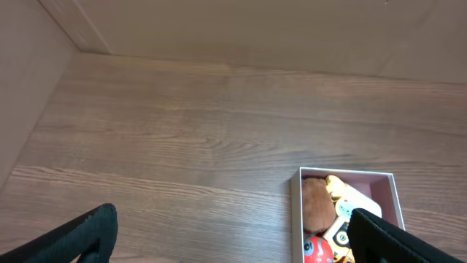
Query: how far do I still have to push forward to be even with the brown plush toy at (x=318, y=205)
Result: around 28.8 centimetres
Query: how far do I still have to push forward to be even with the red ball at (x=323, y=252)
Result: around 21.7 centimetres
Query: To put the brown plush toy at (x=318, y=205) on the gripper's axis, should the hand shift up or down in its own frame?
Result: down
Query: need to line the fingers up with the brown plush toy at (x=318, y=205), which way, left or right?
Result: right
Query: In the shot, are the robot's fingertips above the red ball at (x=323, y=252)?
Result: yes
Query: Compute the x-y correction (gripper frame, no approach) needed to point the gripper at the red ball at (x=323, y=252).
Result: 15.9 centimetres right, 31.0 centimetres down
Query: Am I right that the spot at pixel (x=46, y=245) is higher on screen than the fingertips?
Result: no
